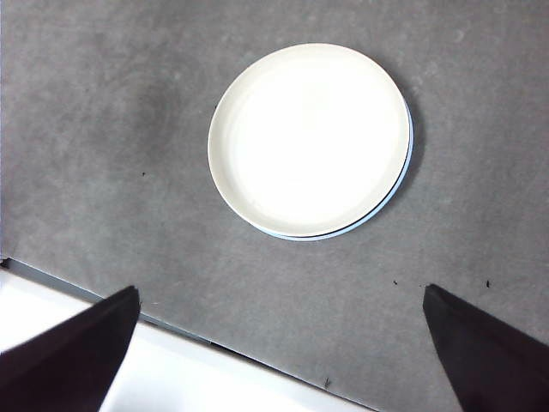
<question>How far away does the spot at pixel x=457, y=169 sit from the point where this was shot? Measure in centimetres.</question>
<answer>The depth is 35.9 cm.</answer>
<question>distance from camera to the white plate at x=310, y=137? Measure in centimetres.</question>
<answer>Depth: 41.3 cm.</answer>
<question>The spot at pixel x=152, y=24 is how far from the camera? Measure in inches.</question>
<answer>Close to 21.1 in.</answer>
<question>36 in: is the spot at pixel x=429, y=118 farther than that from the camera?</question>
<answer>No.</answer>
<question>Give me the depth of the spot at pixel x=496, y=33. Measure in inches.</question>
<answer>It's roughly 14.9 in from the lens.</answer>
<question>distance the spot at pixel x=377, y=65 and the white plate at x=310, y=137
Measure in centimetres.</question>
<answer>Roughly 9.6 cm in a straight line.</answer>
